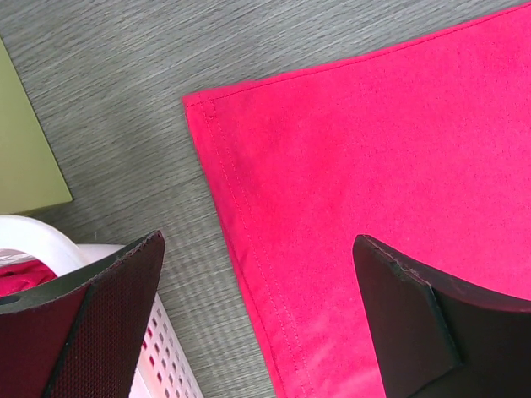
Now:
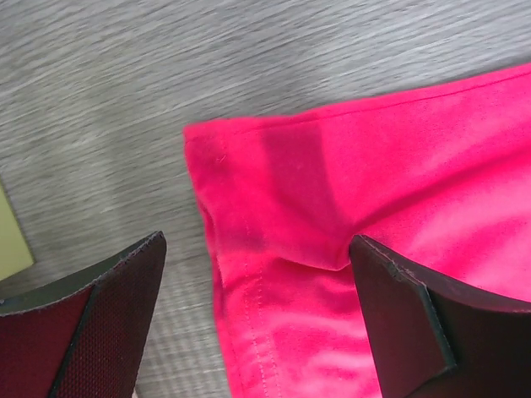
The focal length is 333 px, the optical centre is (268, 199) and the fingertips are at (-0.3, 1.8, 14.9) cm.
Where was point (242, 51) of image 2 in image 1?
[223, 18]
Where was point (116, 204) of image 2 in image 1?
[137, 142]
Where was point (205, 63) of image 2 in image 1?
[198, 29]
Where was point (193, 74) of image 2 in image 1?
[190, 38]
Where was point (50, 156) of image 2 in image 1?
[84, 111]
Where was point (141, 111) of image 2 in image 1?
[153, 68]
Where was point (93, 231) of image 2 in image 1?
[120, 167]
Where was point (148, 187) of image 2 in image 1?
[161, 125]
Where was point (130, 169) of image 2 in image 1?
[147, 113]
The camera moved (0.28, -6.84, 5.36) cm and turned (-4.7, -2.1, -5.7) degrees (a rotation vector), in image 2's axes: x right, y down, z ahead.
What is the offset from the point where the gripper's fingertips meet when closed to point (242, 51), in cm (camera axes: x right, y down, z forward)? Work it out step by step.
In image 1: (223, 18)
Lens distortion: small
With the camera's turn undone = (223, 18) rotated by (4.7, 2.1, 5.7) degrees = (254, -22)
Shift in y = -22 − 51 = -73 px
Pixels from centre = -22 − 199 = -221 px
Depth = (focal length × move down − pixels from centre × move ahead) ÷ shift = (333 × (-6.84) − (-221) × 5.36) ÷ (-73) = (-2277.72 − (-1184.56)) ÷ (-73) = -1093.16 ÷ (-73) = 15.0 cm
Right of the camera = (x − centre x) × depth ÷ focal length = (242 − 268) × 15.0 ÷ 333 = -1.2 cm
Down from the camera = (y − centre y) × depth ÷ focal length = (51 − 199) × 15.0 ÷ 333 = -6.7 cm
From the fingertips = (right, down, depth) − fingertips = (-1.2, -6.7, 15.0) − (-0.3, 1.8, 14.9) = (-0.9, -8.5, 0.1) cm
Between the fingers? no
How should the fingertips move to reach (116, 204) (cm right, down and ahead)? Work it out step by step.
In image 1: (137, 142)
Lens distortion: small
With the camera's turn undone = (137, 142) rotated by (4.7, 2.1, 5.7) degrees = (156, 102)
Shift in y = 102 − 204 = -102 px
Pixels from centre = 102 − 199 = -97 px
Depth = (focal length × move down − pixels from centre × move ahead) ÷ shift = (333 × (-6.84) − (-97) × 5.36) ÷ (-102) = (-2277.72 − (-519.92)) ÷ (-102) = -1757.8 ÷ (-102) = 17.2 cm
Right of the camera = (x − centre x) × depth ÷ focal length = (116 − 268) × 17.2 ÷ 333 = -7.9 cm
Down from the camera = (y − centre y) × depth ÷ focal length = (204 − 199) × 17.2 ÷ 333 = 0.3 cm
From the fingertips = (right, down, depth) − fingertips = (-7.9, 0.3, 17.2) − (-0.3, 1.8, 14.9) = (-7.6, -1.5, 2.3) cm
Between the fingers? no
